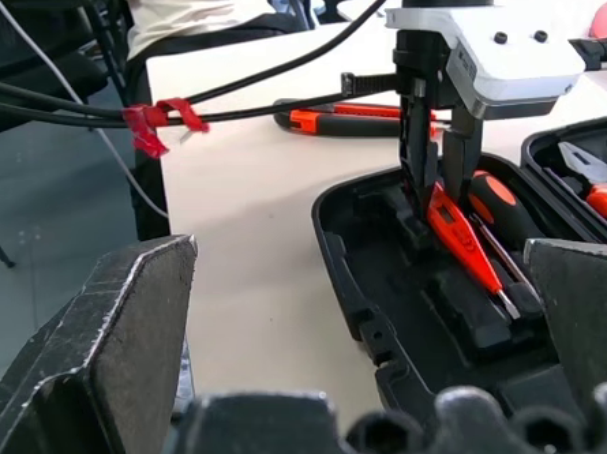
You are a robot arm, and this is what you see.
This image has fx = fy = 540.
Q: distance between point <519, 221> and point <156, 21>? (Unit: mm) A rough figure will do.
1092 mm
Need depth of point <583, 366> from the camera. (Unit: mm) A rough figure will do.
80 mm
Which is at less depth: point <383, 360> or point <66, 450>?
point <66, 450>
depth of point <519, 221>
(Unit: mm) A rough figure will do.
306 mm
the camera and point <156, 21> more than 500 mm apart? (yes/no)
yes
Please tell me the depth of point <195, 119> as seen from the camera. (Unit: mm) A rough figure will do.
301 mm
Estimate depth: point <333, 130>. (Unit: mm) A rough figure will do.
433 mm
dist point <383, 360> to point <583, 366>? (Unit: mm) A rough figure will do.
179 mm
